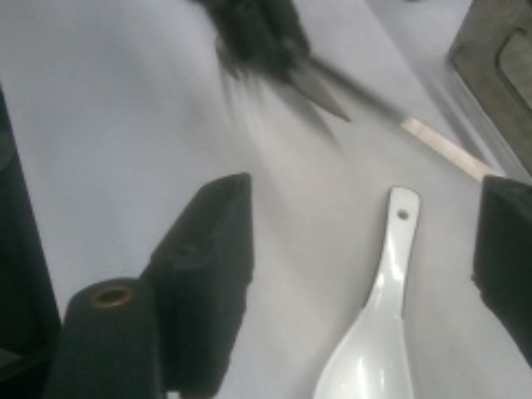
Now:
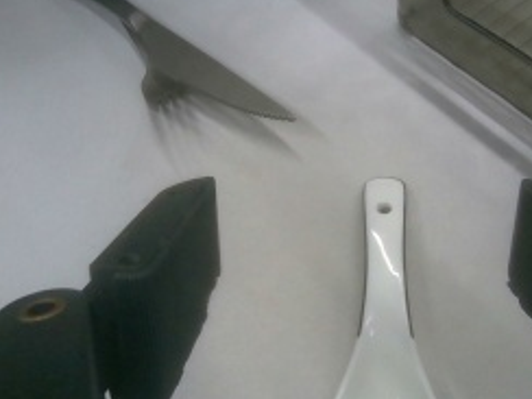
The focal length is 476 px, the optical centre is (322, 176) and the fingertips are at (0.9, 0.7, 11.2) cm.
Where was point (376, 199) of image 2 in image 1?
[398, 205]
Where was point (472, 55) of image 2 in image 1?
[498, 106]
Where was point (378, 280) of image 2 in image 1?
[385, 273]
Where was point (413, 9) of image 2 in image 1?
[462, 46]
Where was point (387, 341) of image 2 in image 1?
[382, 317]
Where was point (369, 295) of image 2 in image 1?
[376, 284]
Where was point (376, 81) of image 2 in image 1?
[417, 102]
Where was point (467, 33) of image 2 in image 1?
[500, 86]
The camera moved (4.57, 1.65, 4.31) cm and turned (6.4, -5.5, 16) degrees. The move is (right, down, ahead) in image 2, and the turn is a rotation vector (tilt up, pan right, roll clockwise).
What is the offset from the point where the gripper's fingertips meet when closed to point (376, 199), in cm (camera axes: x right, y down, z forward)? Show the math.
In image 1: (398, 205)
Lens distortion: small
Corrected for the turn = (398, 205) rotated by (-6.4, 5.5, -16) degrees = (459, 230)
Parallax in x = 459 - 376 = 83 px
Pixels from centre = 459 - 322 = 137 px
Depth = (focal length × move right - pixels from centre × move ahead) / parallax = (476 × 4.57 - 137 × 4.31) / 83 = (2175.32 - 590.47) / 83 = 1584.85 / 83 = 19.1 cm
Right of the camera = (x - centre x) × depth / focal length = (376 - 322) × 19.1 / 476 = 2.2 cm
Down from the camera = (y - centre y) × depth / focal length = (199 - 176) × 19.1 / 476 = 0.9 cm
Offset = (right, down, depth) - fingertips = (2.2, 0.9, 19.1) - (0.9, 0.7, 11.2) = (1.3, 0.2, 7.9) cm
Would closing now pinch that exact spot? no
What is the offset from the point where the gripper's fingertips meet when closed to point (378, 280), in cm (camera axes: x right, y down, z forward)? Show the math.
In image 1: (385, 273)
Lens distortion: small
Corrected for the turn = (385, 273) rotated by (-6.4, 5.5, -16) degrees = (467, 303)
Parallax in x = 467 - 378 = 89 px
Pixels from centre = 467 - 322 = 145 px
Depth = (focal length × move right - pixels from centre × move ahead) / parallax = (476 × 4.57 - 145 × 4.31) / 89 = (2175.32 - 624.95) / 89 = 1550.37 / 89 = 17.4 cm
Right of the camera = (x - centre x) × depth / focal length = (378 - 322) × 17.4 / 476 = 2.0 cm
Down from the camera = (y - centre y) × depth / focal length = (280 - 176) × 17.4 / 476 = 3.8 cm
Offset = (right, down, depth) - fingertips = (2.0, 3.8, 17.4) - (0.9, 0.7, 11.2) = (1.1, 3.1, 6.2) cm
Would closing now pinch that exact spot? no
